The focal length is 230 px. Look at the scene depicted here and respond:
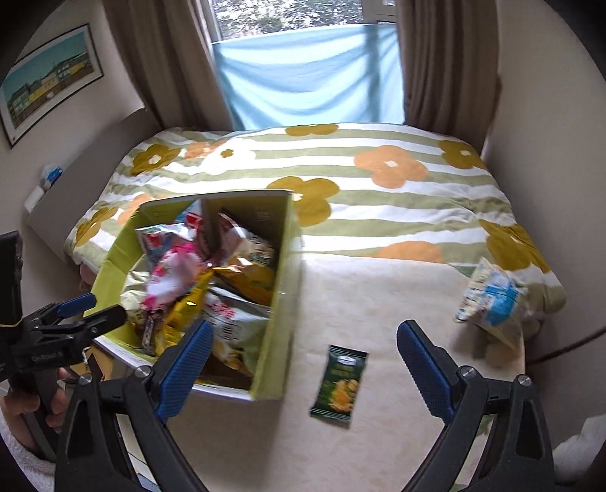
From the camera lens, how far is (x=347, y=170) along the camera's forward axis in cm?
81.6

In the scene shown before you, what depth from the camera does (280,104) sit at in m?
1.231

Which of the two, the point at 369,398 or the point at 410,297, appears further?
the point at 410,297

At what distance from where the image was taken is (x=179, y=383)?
0.073 metres

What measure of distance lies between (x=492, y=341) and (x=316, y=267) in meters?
0.318

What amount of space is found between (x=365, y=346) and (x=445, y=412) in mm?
247

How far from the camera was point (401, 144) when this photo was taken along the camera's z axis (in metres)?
0.875

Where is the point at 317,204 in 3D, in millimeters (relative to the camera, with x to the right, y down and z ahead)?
(45, -175, 733)

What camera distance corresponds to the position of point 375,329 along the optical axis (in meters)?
0.305

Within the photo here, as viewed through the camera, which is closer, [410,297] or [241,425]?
[241,425]

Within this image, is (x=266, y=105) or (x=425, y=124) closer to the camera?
(x=425, y=124)

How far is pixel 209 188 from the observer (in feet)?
2.900

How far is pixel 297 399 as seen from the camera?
26.4cm

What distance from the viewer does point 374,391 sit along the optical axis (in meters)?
0.255

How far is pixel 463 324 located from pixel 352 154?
30.99 inches

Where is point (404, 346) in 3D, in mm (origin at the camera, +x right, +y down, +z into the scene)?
(50, 43, 101)

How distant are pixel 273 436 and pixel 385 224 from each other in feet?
1.964

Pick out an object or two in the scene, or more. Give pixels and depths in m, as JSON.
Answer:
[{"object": "small dark green packet", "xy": [340, 384], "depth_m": 0.261}, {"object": "flowered bedspread", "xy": [379, 189], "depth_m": 0.741}, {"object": "blue-and-white crumpled bag", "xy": [491, 299], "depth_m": 0.238}, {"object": "cream tablecloth", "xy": [398, 303], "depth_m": 0.322}]
